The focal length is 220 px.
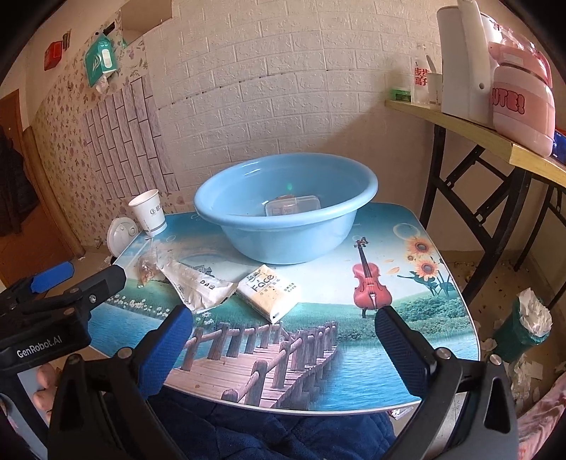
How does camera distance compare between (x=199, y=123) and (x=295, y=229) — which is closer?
(x=295, y=229)

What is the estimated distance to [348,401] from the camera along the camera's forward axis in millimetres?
139

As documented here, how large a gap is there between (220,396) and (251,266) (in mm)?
175

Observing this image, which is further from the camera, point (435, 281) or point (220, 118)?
point (220, 118)

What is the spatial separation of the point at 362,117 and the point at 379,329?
0.720 m

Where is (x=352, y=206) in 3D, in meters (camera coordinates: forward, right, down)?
(0.205, 0.069, -0.037)

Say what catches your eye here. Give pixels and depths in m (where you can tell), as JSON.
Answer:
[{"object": "picture-printed table", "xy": [353, 336], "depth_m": 0.191}, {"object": "yellow tissue pack", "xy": [269, 292], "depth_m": 0.222}, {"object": "light blue basin", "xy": [283, 233]}, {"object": "side table", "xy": [495, 138]}, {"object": "long white packet", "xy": [198, 283], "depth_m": 0.221}, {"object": "paper cup", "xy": [148, 210], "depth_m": 0.369}]

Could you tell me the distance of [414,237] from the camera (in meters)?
0.299

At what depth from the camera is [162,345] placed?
0.071 meters

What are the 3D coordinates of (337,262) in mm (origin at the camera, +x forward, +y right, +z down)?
(278, 71, 25)

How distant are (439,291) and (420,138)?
2.130 feet

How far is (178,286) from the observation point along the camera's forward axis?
9.52 inches

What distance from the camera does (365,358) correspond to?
0.169 metres

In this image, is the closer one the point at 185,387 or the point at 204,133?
the point at 185,387

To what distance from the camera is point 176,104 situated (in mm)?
648

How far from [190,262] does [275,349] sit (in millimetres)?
197

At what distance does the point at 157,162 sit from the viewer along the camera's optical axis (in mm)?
826

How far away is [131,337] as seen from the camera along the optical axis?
20.6cm
